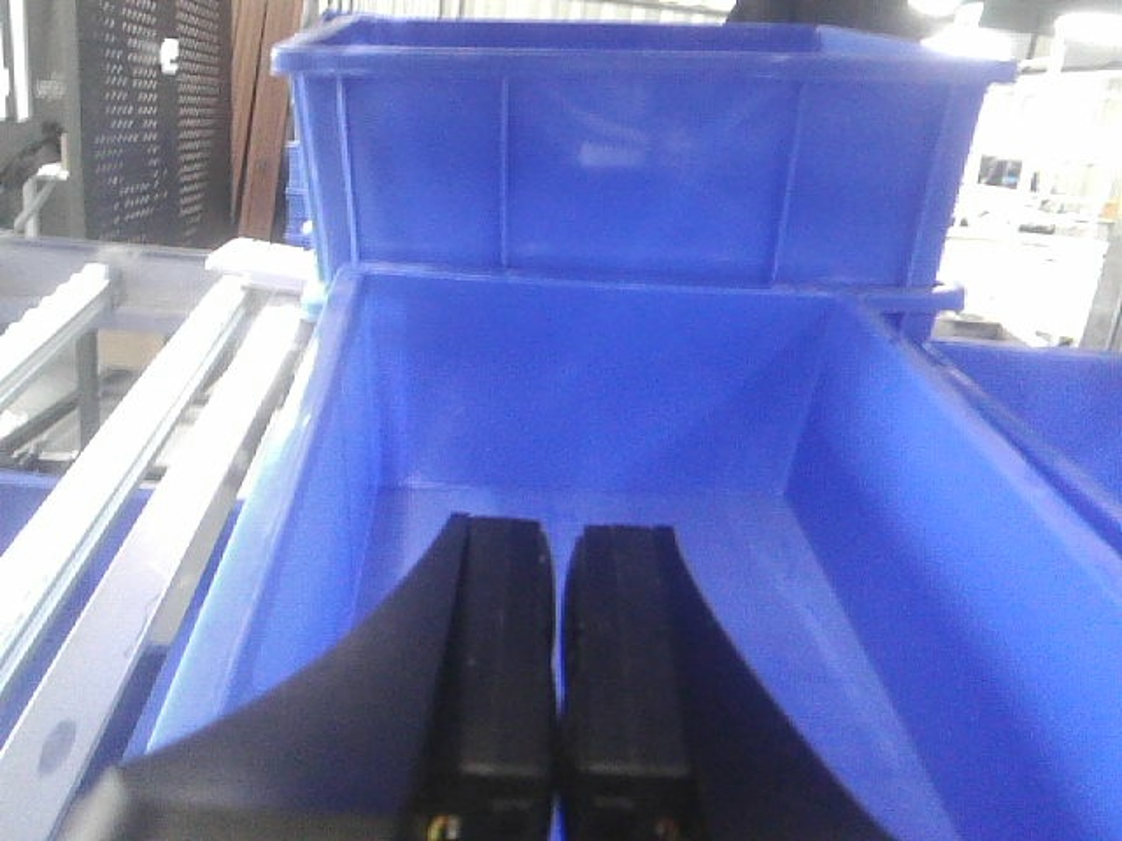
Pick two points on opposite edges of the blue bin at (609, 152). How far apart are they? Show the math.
Actual size ~ 43.3 cm
Edges: (304, 146), (963, 159)
Apparent size = sqrt((963 - 304)**2 + (159 - 146)**2) = 659 px
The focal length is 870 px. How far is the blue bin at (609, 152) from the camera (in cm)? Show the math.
Distance from the camera = focal length * actual size / apparent size = 870 * 43.3 / 659 = 57.2 cm
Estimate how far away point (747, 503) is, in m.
0.646
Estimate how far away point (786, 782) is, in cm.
7.1
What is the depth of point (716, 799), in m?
0.067
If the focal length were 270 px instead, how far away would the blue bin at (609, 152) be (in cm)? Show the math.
Distance from the camera = focal length * actual size / apparent size = 270 * 43.3 / 659 = 17.7 cm
